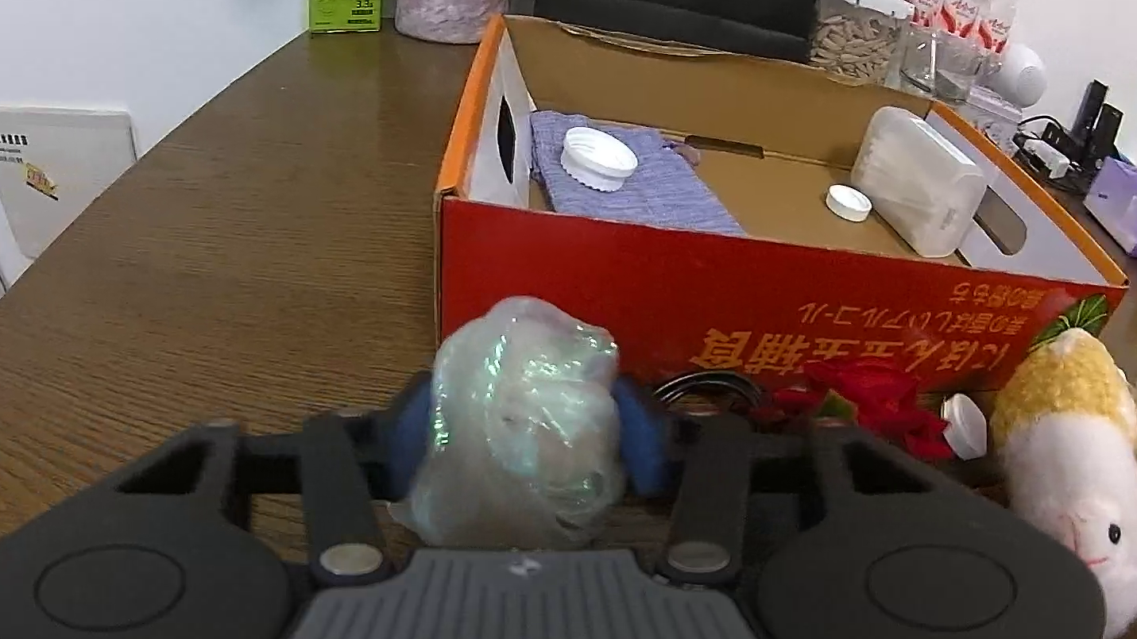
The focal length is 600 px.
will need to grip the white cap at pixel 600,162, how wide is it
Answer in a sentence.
Edge to edge, the white cap at pixel 600,162 spans 3.9 cm.

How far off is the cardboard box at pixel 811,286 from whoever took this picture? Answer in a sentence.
The photo places the cardboard box at pixel 811,286 at a depth of 17.5 cm.

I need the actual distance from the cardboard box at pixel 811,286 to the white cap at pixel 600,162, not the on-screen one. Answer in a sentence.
The distance separating the cardboard box at pixel 811,286 and the white cap at pixel 600,162 is roughly 15.2 cm.

